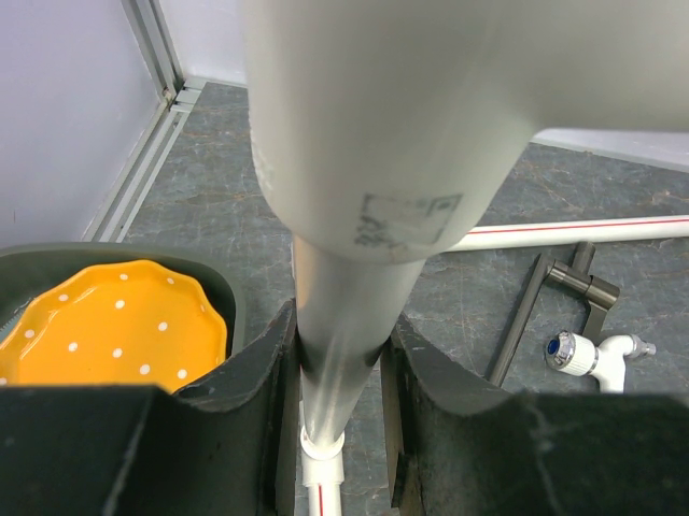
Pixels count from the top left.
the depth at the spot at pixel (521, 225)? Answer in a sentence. Its depth is about 46.2 centimeters.
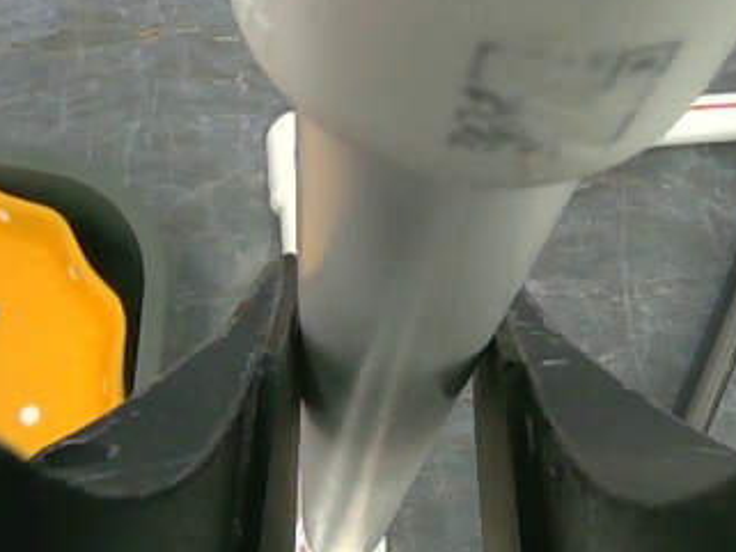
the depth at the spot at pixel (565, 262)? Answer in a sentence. Its depth is about 43.2 centimeters.
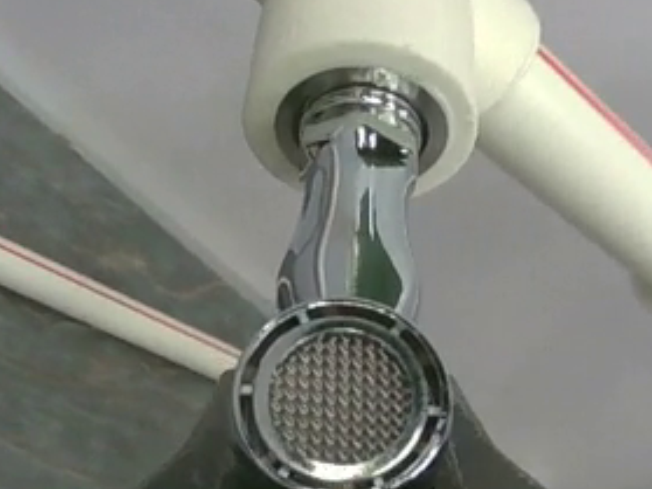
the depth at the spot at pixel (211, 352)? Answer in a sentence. Its depth is about 61.7 centimeters.
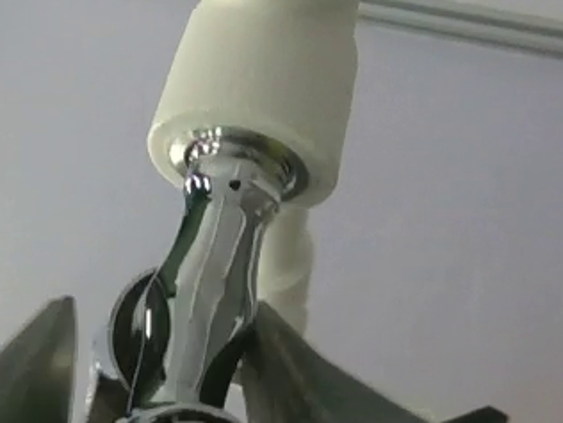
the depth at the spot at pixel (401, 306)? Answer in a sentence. Its depth is about 72.9 centimeters.
